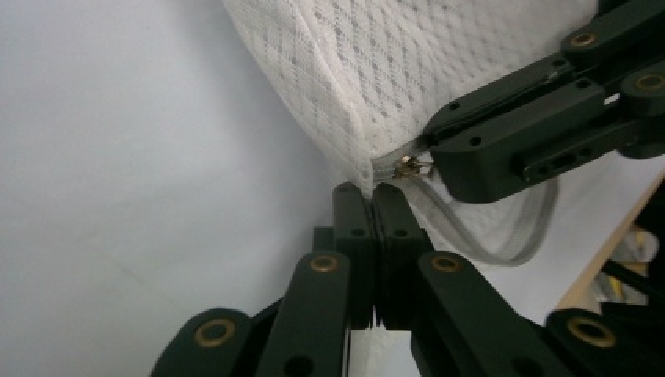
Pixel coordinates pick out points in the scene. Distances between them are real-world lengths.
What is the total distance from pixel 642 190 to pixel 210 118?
0.975ft

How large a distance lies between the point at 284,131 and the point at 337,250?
0.070 meters

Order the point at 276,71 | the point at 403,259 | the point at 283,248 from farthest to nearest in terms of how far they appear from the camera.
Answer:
the point at 283,248 > the point at 276,71 > the point at 403,259

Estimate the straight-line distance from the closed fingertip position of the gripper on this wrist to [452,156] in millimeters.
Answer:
35

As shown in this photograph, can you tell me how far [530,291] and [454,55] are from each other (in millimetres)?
128

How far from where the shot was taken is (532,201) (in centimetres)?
18.3

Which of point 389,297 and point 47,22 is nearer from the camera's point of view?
point 389,297

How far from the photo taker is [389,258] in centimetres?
7.8

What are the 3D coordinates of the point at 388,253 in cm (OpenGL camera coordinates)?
(1.3, -1.5, -7.8)

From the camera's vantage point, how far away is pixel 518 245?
175 millimetres

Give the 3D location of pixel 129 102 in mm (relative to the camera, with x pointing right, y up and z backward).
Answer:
(-69, 29, -115)

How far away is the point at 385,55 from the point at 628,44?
81 millimetres

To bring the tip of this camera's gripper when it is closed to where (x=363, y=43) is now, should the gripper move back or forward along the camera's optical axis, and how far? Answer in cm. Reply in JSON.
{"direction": "forward", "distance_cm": 2.7}

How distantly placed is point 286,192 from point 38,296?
3.17 inches

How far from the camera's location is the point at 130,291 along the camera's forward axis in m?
0.106

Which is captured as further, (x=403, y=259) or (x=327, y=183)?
(x=327, y=183)

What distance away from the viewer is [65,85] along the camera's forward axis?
0.354 ft

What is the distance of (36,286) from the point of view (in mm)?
96

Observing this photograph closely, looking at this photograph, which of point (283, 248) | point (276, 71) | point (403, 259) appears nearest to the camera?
point (403, 259)

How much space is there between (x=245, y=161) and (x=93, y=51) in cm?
6.1

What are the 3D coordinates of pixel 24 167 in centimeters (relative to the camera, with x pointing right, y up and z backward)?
(-9.1, 0.6, -10.0)

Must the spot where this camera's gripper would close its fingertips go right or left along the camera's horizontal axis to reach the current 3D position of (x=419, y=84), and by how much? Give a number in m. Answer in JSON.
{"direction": "right", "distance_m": 0.027}

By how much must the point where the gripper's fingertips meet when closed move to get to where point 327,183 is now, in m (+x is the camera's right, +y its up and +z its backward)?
(-0.012, 0.010, -0.026)

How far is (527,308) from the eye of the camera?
177mm

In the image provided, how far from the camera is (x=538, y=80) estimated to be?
106 millimetres

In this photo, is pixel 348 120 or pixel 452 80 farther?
pixel 452 80

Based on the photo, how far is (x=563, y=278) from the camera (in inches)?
7.62
